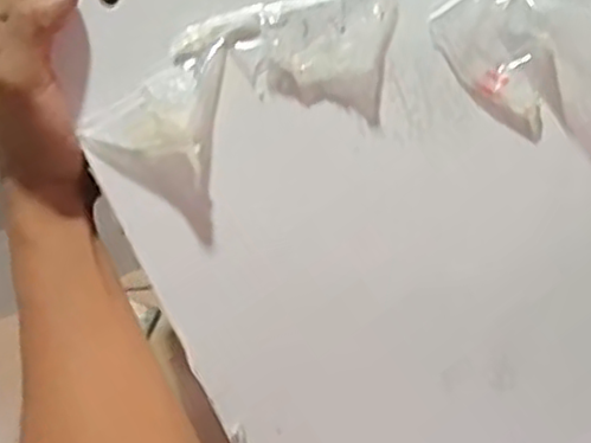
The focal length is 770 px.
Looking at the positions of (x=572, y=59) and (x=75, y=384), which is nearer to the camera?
(x=75, y=384)

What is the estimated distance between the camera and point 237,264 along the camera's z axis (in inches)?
15.88

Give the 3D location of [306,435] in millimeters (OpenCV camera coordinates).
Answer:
(6, 113, 420)

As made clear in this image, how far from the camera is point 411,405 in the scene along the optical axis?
43.1cm

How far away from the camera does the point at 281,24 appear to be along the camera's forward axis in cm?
39.9

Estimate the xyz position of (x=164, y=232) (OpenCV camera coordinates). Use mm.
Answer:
(-65, 5, 397)

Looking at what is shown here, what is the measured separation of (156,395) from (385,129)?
177mm

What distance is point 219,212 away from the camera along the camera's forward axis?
401 millimetres

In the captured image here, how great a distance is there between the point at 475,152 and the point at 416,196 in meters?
0.042

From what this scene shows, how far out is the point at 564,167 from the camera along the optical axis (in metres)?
0.428

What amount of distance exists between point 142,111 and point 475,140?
0.585 ft

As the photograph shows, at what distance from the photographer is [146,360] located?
1.218 ft

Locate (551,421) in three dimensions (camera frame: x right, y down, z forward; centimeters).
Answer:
(14.5, 11.3, 43.5)

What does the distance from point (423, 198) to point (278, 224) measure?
0.080m

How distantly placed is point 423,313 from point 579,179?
0.118 metres

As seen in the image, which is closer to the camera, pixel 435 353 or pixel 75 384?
pixel 75 384

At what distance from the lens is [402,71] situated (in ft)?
1.358

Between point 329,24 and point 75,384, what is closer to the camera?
point 75,384

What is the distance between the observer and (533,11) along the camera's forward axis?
41.8 centimetres

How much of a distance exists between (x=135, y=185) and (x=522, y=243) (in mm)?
210

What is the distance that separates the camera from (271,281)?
16.09 inches
